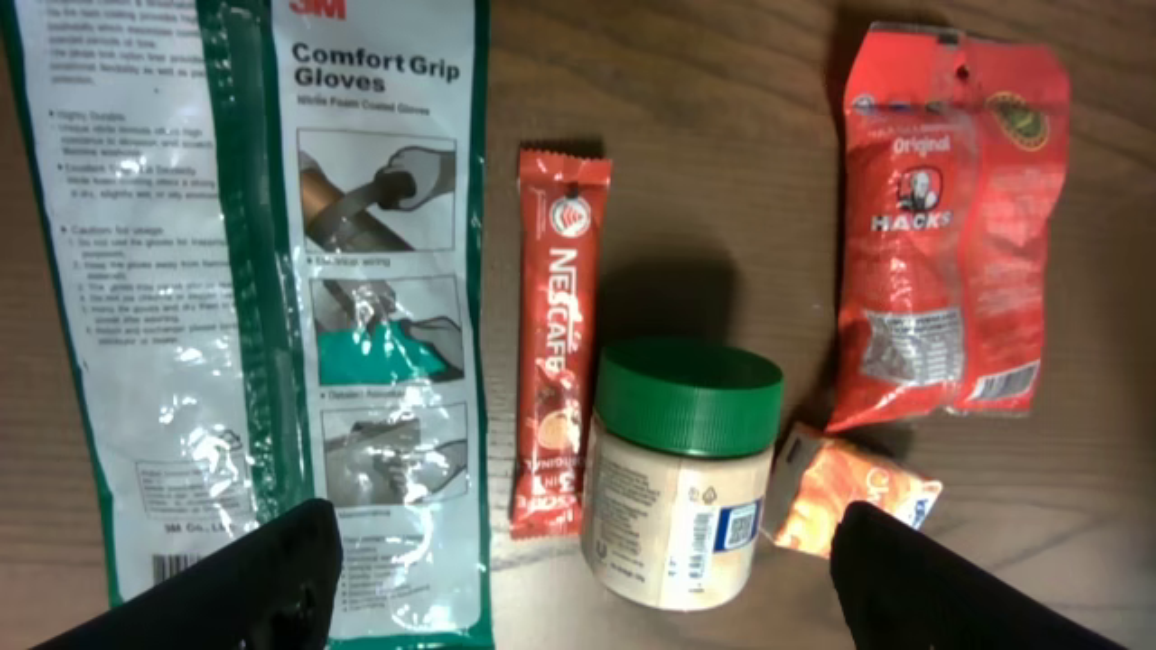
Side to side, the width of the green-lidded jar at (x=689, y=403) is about 6.0 cm.
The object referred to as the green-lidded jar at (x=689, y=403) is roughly 9.6 cm long.
